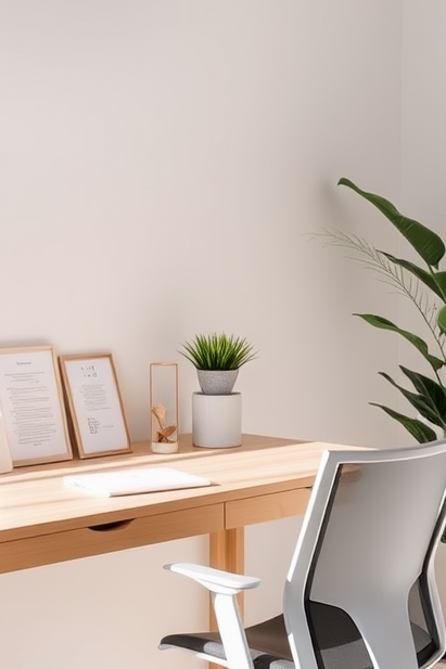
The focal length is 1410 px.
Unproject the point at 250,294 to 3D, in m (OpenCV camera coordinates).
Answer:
(0.07, -0.11, 3.93)

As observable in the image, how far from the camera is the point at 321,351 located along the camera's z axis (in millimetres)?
4201

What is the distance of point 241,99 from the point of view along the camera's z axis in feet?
12.7

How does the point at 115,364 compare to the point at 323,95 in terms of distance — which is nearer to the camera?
the point at 115,364

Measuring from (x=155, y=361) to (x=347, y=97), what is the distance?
1.14 m

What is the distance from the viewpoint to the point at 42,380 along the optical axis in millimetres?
3285

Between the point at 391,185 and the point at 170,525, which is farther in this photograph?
the point at 391,185

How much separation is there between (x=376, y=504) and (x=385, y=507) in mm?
31

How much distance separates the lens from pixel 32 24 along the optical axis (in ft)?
10.8

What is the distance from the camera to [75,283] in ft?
11.2

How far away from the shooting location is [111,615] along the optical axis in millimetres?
3525

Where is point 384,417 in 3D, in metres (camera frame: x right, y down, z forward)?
(0.51, 0.26, 4.46)

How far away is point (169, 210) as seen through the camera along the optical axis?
12.0ft

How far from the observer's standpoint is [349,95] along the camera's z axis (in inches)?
168

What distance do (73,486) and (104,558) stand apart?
0.66m

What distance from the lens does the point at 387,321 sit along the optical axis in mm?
4092

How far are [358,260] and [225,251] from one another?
2.03 ft

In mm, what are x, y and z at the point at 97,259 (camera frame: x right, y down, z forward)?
(-312, -185, 3473)

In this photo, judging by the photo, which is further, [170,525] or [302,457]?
[302,457]

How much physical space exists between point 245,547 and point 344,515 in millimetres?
1307

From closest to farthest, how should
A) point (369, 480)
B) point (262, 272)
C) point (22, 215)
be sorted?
point (369, 480) → point (22, 215) → point (262, 272)

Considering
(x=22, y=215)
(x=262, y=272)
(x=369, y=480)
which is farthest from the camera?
(x=262, y=272)

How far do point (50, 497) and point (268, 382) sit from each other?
1310 mm
